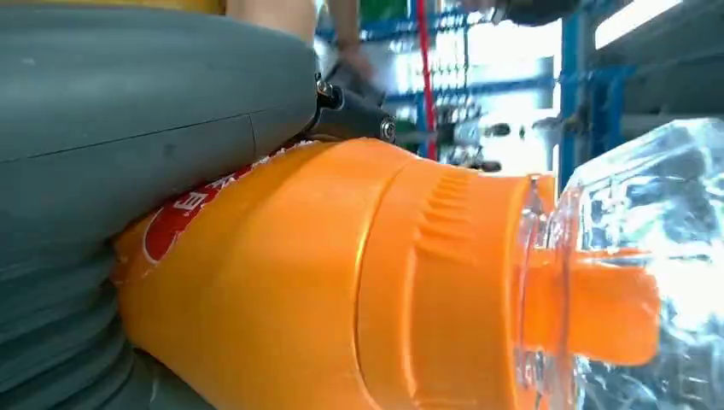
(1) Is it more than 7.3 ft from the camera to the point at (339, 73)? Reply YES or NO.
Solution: NO
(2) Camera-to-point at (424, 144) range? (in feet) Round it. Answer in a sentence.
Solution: That's 8 ft.
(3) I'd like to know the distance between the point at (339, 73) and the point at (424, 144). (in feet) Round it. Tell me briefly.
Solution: Somewhere around 5 ft.
